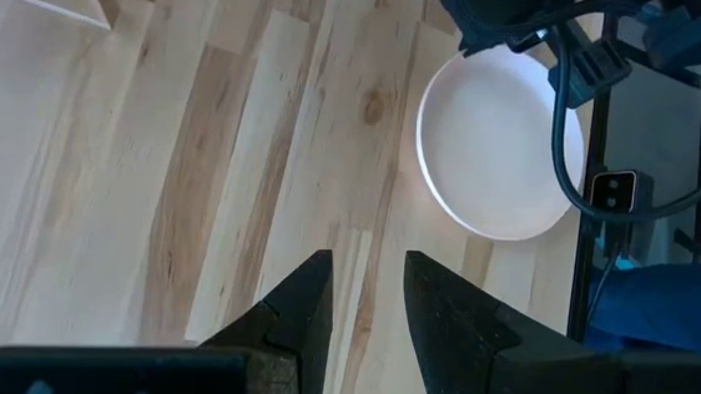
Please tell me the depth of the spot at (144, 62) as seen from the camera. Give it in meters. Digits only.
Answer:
0.310
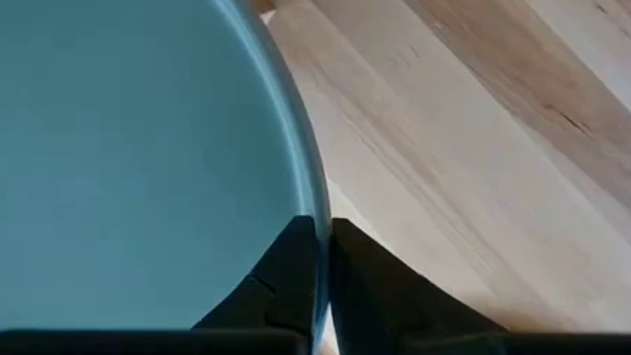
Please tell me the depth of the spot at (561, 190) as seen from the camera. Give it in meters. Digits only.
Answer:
0.264
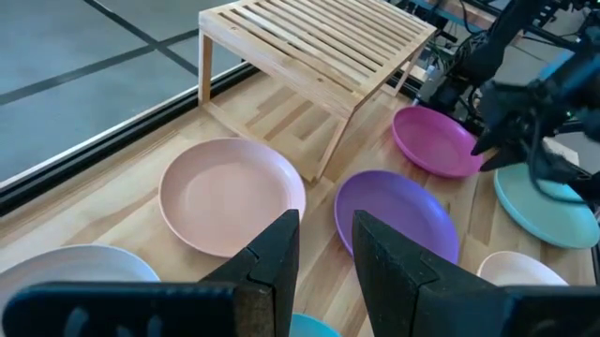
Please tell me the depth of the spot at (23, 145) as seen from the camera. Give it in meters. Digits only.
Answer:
1.322
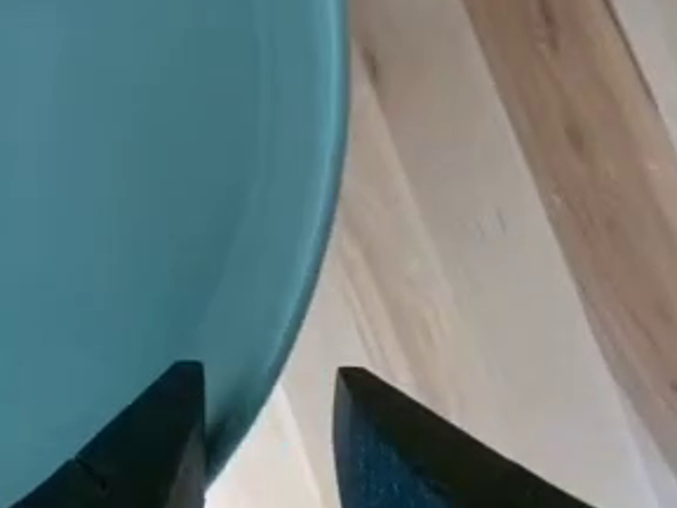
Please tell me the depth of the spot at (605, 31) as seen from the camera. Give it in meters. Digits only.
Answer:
0.267
